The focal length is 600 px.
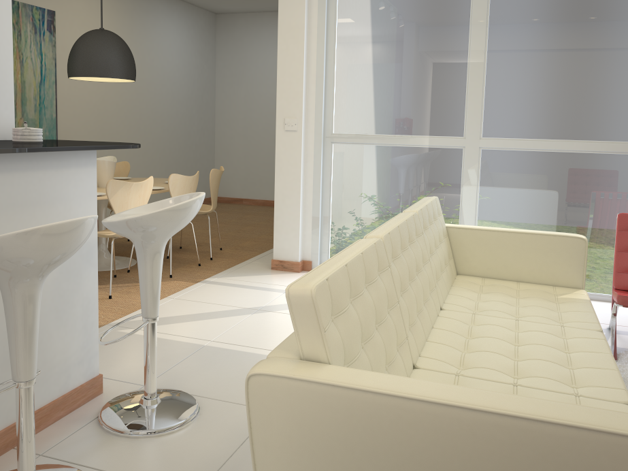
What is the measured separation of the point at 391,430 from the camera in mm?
1357

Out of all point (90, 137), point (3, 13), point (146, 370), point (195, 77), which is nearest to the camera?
point (146, 370)

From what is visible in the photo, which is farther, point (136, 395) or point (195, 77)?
point (195, 77)

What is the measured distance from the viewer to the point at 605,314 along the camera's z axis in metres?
4.53

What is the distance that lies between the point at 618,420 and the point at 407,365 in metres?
0.98

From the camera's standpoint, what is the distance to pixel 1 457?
2.42m

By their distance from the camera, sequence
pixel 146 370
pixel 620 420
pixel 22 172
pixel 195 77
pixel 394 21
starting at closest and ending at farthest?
1. pixel 620 420
2. pixel 22 172
3. pixel 146 370
4. pixel 394 21
5. pixel 195 77

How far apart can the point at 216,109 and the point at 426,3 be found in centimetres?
584

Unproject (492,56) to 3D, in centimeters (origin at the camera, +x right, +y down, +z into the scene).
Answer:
(146, -147, 486)

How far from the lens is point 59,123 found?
6773 millimetres

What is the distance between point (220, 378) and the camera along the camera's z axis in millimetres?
3202

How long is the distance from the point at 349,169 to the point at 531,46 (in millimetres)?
1818

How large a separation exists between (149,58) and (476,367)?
726cm

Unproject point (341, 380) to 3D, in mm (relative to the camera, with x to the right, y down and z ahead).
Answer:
(63, 329, 1394)

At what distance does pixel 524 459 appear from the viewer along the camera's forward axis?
127 cm

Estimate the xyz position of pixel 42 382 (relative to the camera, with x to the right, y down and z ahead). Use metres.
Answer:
(-1.16, 0.62, 2.61)

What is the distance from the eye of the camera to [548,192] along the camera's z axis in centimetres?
490

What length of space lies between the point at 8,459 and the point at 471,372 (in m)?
1.81

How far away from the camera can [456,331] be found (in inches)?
106

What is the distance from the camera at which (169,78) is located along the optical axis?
8760 millimetres

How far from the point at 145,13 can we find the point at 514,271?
6552 mm

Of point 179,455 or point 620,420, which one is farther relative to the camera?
point 179,455

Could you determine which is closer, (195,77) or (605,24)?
(605,24)
